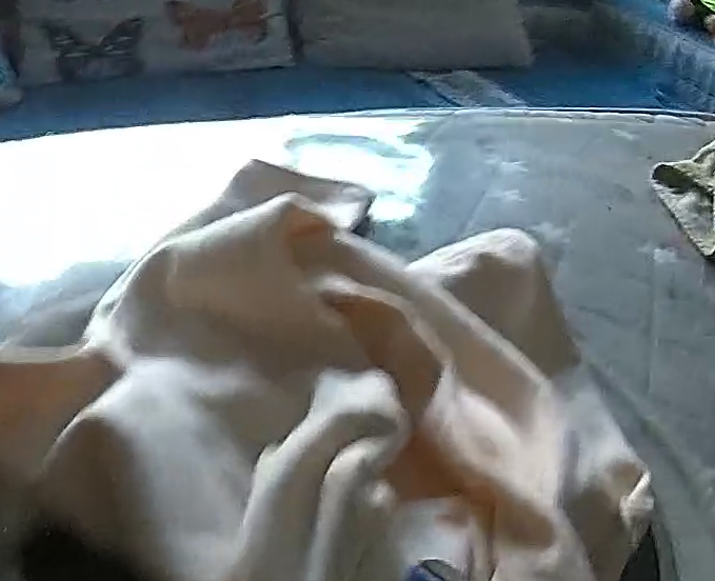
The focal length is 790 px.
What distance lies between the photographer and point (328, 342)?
0.940 ft

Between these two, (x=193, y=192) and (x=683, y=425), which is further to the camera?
(x=193, y=192)

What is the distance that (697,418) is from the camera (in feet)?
1.066

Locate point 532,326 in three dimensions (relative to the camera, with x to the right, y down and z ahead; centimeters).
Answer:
(7.7, 1.5, 33.9)

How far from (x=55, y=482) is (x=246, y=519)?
0.060m

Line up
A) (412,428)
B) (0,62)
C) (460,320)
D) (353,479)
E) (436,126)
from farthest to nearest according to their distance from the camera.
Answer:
(0,62), (436,126), (460,320), (412,428), (353,479)

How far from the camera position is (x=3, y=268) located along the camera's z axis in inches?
13.75

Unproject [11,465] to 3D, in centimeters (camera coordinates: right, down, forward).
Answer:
(-10.6, 5.4, 22.1)

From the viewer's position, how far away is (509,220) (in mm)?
452

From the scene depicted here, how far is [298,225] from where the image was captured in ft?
1.010

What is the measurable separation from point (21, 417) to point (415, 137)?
37.5cm

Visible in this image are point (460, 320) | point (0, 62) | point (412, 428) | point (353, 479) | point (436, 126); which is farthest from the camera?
point (0, 62)

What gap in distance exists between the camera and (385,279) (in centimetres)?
32.0

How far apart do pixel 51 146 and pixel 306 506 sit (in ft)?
1.144

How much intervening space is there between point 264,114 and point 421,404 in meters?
1.253

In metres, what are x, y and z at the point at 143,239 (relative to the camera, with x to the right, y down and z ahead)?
(-0.106, -0.027, 0.384)

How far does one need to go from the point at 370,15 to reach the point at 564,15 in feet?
1.945

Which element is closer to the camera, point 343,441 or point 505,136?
point 343,441

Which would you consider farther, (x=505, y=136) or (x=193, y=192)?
(x=505, y=136)

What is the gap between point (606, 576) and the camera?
0.239 m

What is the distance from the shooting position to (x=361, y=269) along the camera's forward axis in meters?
0.321

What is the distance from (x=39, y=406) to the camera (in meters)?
0.227

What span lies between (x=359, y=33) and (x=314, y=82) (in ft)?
0.718
